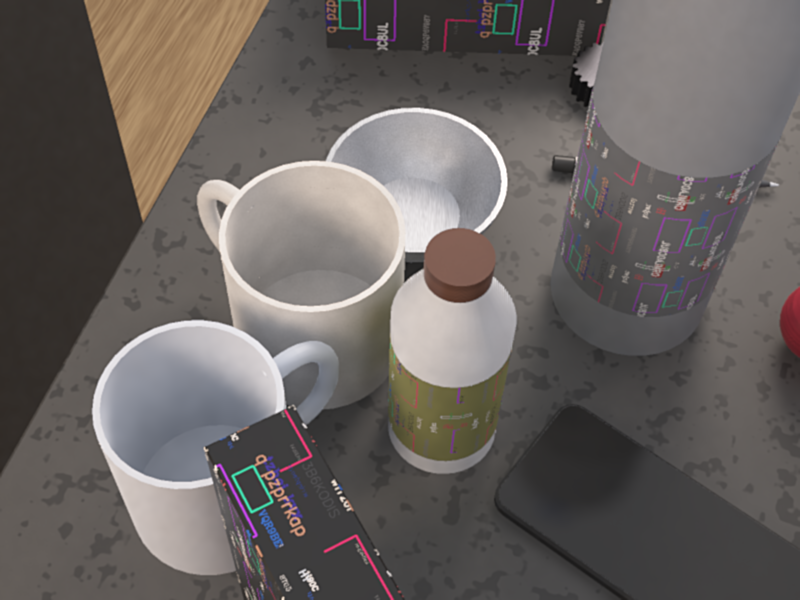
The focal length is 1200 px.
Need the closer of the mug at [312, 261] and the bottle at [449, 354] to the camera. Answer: The bottle is nearer the lens.
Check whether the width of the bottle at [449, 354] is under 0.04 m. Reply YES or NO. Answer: NO
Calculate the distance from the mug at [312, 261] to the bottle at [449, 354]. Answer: They're about 0.171 m apart.
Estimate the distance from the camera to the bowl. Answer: Roughly 0.717 m.
